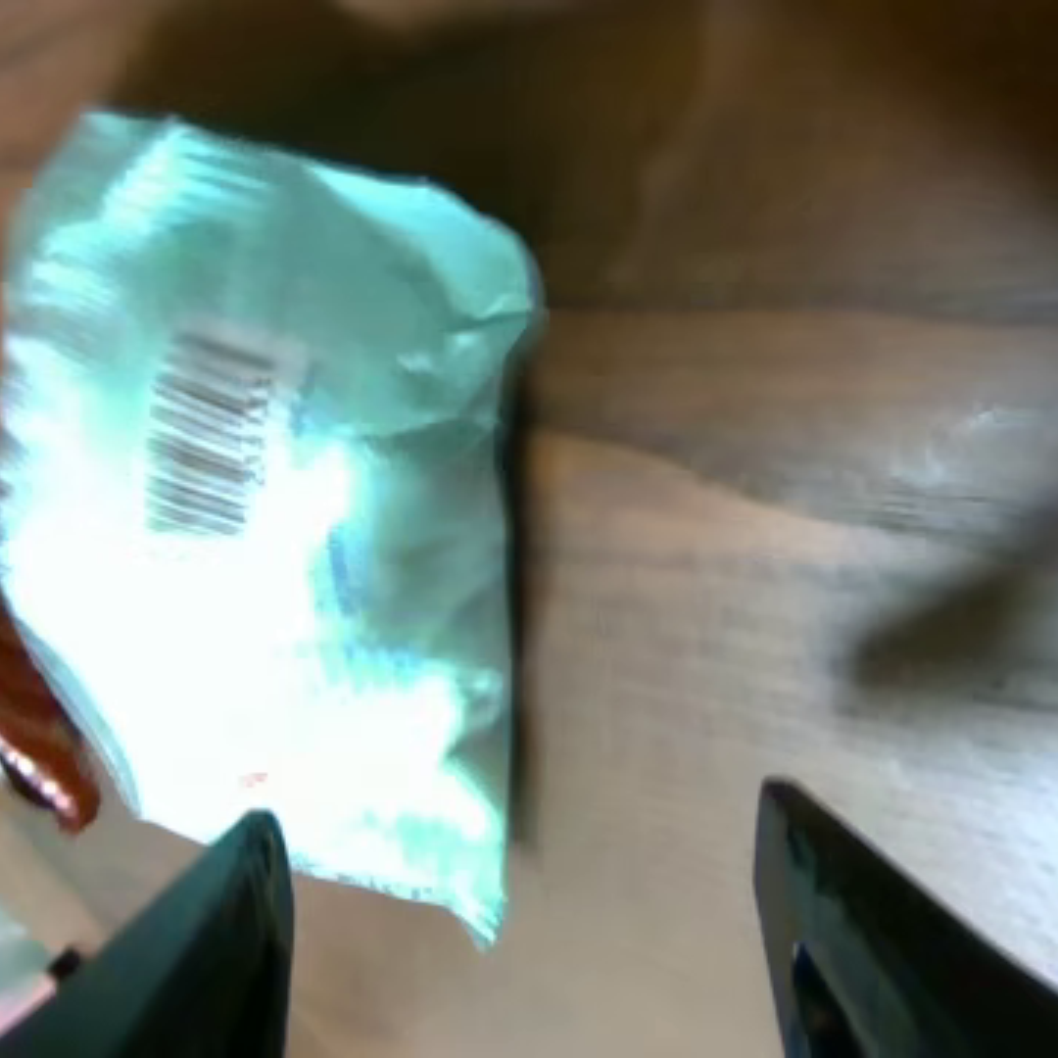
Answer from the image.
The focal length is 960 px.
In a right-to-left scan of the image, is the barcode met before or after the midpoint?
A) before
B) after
B
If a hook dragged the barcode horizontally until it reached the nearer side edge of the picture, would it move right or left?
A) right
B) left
B
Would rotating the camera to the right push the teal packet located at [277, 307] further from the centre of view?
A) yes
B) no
A
